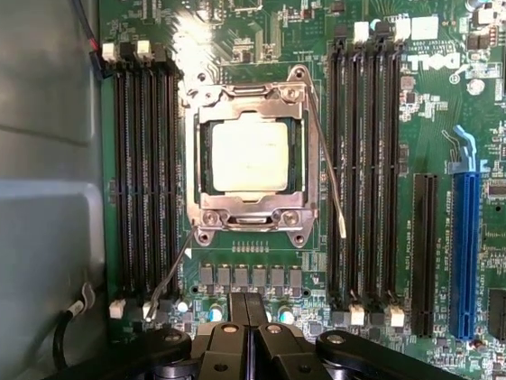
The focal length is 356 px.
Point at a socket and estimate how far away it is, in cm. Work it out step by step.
Location: (199, 169)
Edge pixels: (253, 84), (254, 231)
Apparent size = sqrt((254 - 253)**2 + (231 - 84)**2) = 147 px
Real size ~ 8.4 cm
Distance from the camera = focal length * real size / apparent size = 356 * 8.4 / 147 = 20.3 cm
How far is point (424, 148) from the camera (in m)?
0.196
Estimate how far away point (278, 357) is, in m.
0.092
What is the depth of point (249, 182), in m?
0.203
